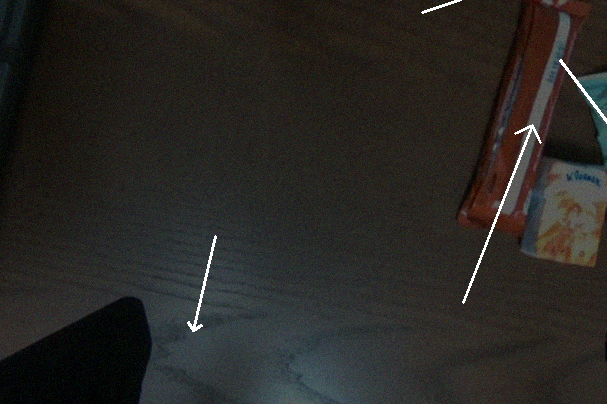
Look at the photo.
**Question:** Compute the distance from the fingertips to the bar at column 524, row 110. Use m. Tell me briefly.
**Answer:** About 0.281 m.

